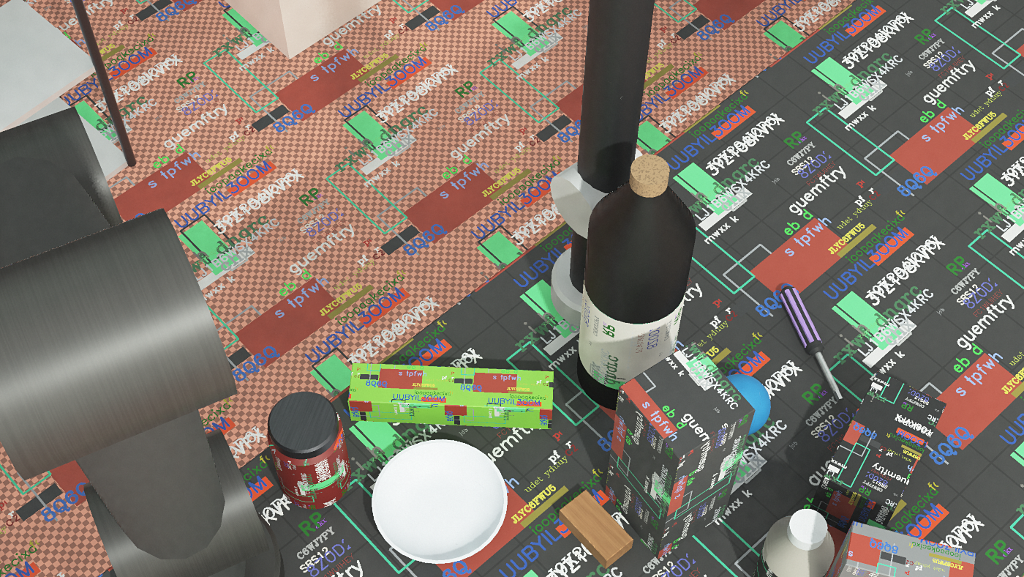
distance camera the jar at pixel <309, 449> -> 1.25 m
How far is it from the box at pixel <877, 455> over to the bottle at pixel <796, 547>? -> 0.14 m
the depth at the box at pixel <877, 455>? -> 1.29 m
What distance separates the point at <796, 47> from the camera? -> 1.65 m
